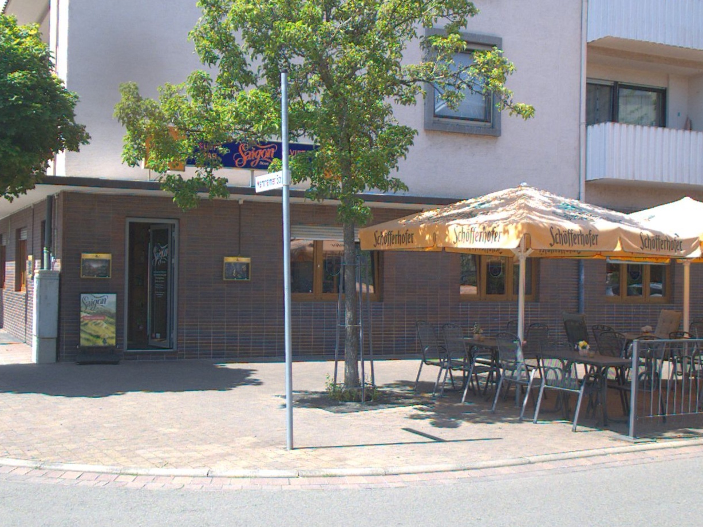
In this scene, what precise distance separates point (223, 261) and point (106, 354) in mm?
2606

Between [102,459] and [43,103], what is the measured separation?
5.69m

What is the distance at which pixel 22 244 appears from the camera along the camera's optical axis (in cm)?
2083

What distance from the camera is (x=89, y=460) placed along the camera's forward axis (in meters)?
8.27

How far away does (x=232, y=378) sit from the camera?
44.9ft

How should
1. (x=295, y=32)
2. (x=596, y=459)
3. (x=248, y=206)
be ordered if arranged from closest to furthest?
(x=596, y=459) → (x=295, y=32) → (x=248, y=206)

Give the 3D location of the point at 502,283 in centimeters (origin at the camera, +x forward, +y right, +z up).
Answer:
(2075, 334, -43)

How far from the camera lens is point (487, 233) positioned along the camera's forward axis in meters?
10.4

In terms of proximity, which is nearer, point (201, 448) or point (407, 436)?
point (201, 448)

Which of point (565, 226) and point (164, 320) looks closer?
point (565, 226)

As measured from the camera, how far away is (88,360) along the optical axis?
14.8 m

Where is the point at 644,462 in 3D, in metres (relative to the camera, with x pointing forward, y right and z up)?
(9.12, 2.82, -1.83)

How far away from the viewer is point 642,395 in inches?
427

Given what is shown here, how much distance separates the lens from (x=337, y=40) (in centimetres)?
1166

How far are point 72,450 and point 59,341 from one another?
7.02 metres

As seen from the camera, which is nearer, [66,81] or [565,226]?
[565,226]

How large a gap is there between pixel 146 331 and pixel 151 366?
3274 mm

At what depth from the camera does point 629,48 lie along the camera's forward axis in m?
20.5

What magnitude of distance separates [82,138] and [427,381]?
6.23 m

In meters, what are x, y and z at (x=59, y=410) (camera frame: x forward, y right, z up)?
(10.75, -3.45, -1.66)

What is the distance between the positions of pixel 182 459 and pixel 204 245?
8.15 meters

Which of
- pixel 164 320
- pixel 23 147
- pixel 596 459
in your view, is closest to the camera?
pixel 596 459

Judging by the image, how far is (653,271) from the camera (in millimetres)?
21254
